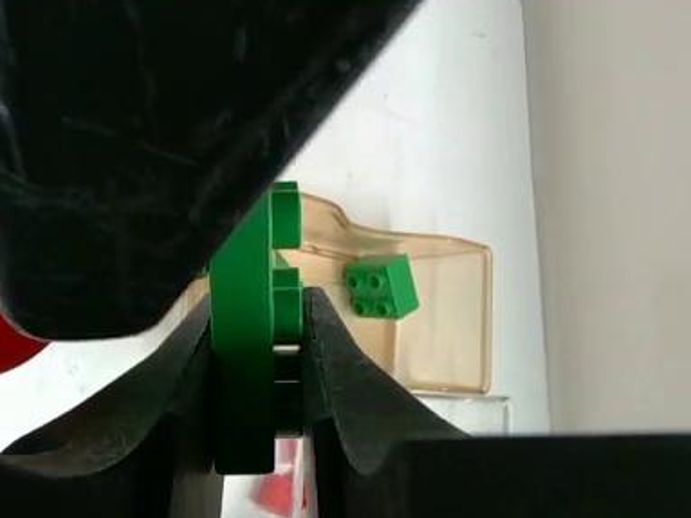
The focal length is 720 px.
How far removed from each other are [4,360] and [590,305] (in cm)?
52.2

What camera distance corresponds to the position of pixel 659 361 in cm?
53.5

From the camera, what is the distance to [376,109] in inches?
17.61

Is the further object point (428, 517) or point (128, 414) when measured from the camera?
point (128, 414)

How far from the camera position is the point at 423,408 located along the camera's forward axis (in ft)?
0.287

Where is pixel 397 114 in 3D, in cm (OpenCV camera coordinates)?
(3.4, -9.4, 46.4)

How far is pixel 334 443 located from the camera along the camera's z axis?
0.243 feet

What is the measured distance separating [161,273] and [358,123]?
380 mm

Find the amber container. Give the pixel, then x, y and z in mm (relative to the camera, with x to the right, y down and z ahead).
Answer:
(448, 327), at (58, 39, 418)

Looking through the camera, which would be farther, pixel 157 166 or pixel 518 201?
pixel 518 201

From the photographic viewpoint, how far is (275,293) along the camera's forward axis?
0.394ft

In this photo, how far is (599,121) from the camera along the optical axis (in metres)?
0.568

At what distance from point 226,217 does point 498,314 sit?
488mm

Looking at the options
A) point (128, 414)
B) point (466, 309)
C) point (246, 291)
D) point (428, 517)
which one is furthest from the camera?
point (466, 309)

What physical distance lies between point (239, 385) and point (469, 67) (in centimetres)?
45.9

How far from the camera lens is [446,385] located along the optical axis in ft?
1.333

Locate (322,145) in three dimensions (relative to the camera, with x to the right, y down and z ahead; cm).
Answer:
(-1.4, -6.6, 41.1)

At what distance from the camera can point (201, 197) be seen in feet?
0.203
